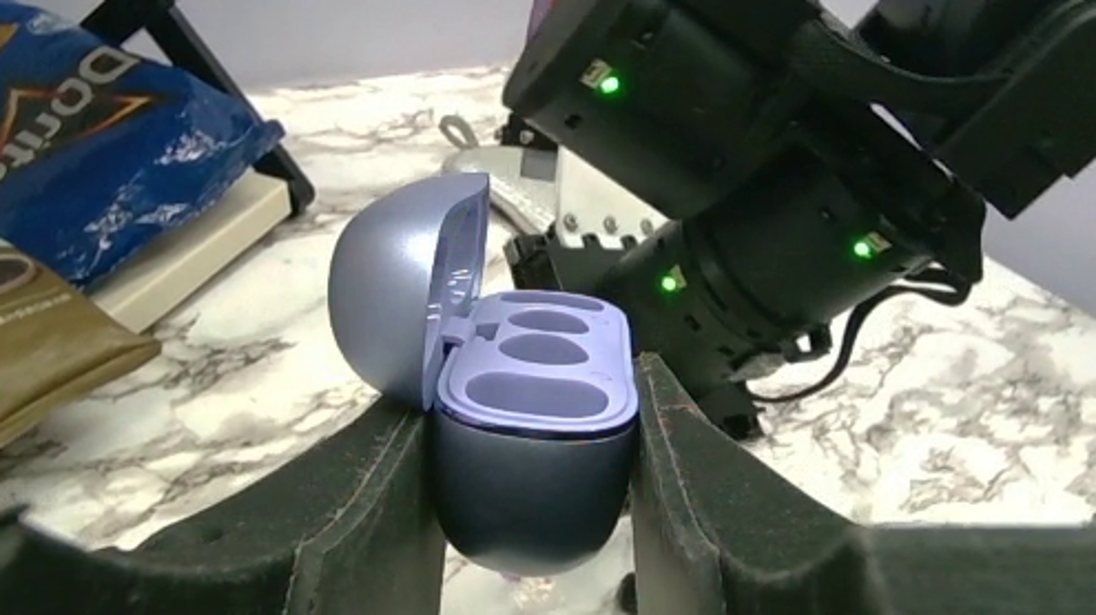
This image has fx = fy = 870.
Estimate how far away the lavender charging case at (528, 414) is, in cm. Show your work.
Actual span ≈ 5.4 cm
Endpoints: (401, 192), (603, 545)
Span in pixels = √((603 − 401)² + (545 − 192)²) = 407 px
Distance = focal length × actual span / span in pixels = 870 × 5.4 / 407 = 11.5 cm
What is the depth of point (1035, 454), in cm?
51.9
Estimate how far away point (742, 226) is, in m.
0.248
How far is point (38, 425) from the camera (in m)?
0.397
